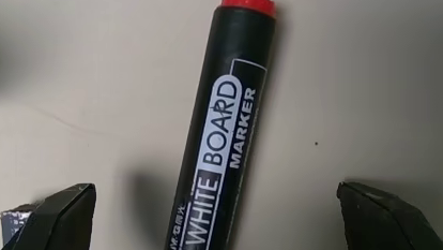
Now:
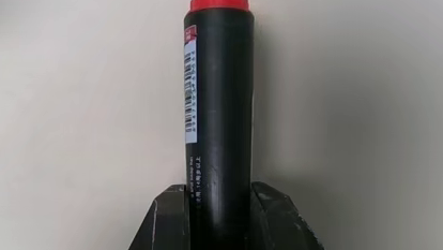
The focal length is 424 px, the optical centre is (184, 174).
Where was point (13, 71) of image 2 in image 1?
[77, 111]
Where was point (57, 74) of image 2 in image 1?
[115, 99]
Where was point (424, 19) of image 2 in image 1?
out of view
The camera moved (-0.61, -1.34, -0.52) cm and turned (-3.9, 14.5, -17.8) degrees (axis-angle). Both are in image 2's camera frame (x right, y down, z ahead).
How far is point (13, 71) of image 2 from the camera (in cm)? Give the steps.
Match in image 1: (77, 111)
Lens distortion: small
With the camera's turn undone = (77, 111) rotated by (3.9, -14.5, 17.8) degrees = (-15, 23)
Parallax in y = 23 - 71 = -48 px
Pixels from centre = 23 - 174 = -151 px
Depth = (focal length · move down - pixels from centre · move ahead) / parallax = (424 · (-1.34) - (-151) · (-0.52)) / (-48) = (-568.16 - 78.52) / (-48) = -646.68 / (-48) = 13.5 cm
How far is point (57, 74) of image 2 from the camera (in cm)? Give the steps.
Match in image 1: (115, 99)
Lens distortion: small
With the camera's turn undone = (115, 99) rotated by (3.9, -14.5, 17.8) degrees = (32, 26)
Parallax in y = 26 - 74 = -48 px
Pixels from centre = 26 - 174 = -148 px
Depth = (focal length · move down - pixels from centre · move ahead) / parallax = (424 · (-1.34) - (-148) · (-0.52)) / (-48) = (-568.16 - 76.96) / (-48) = -645.12 / (-48) = 13.4 cm
